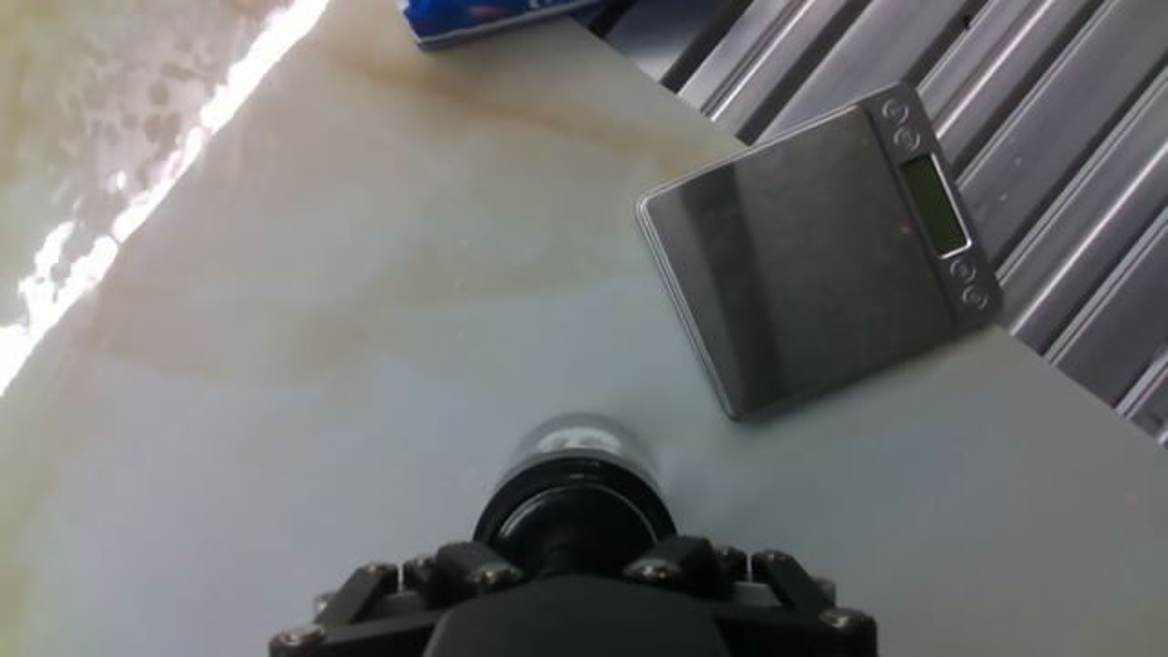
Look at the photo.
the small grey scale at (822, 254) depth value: 34.1 cm
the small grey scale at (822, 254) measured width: 12.6 cm
